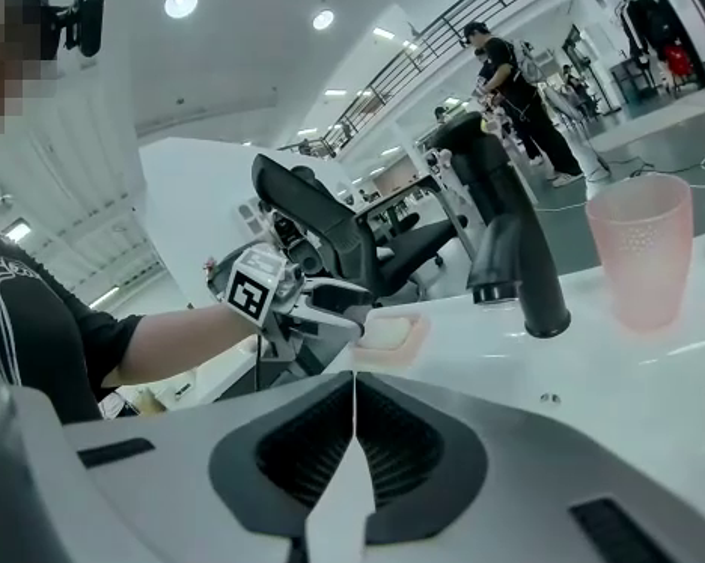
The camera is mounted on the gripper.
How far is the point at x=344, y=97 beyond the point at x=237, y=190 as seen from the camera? 273 cm.
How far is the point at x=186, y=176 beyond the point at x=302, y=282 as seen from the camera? 239 cm.
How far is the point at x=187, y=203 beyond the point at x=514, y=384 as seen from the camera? 250 cm.
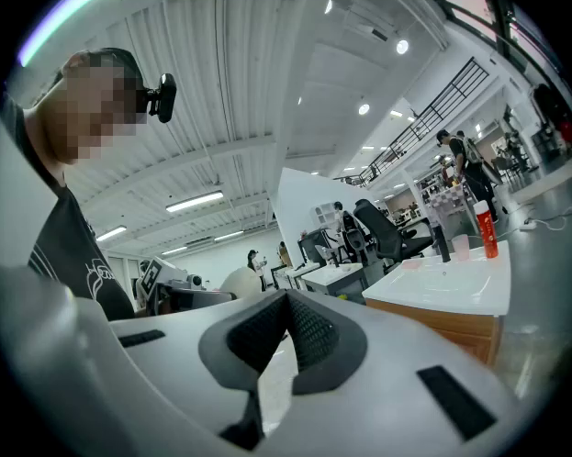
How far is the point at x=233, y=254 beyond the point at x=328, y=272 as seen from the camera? 344 cm.
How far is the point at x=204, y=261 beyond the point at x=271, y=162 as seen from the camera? 207 cm.
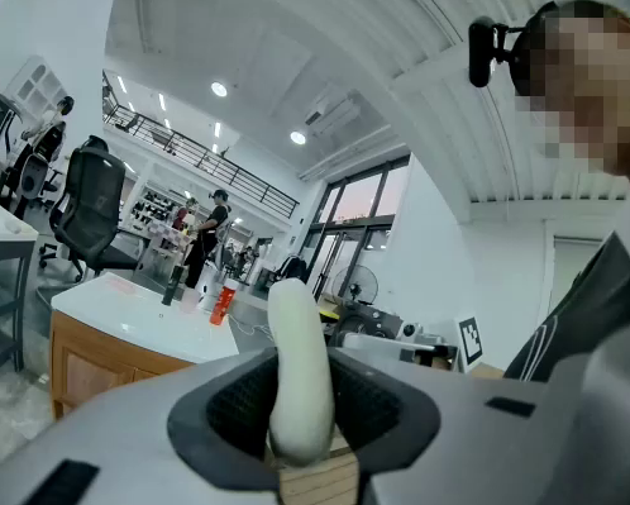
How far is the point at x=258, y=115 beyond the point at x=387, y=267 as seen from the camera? 227 cm.
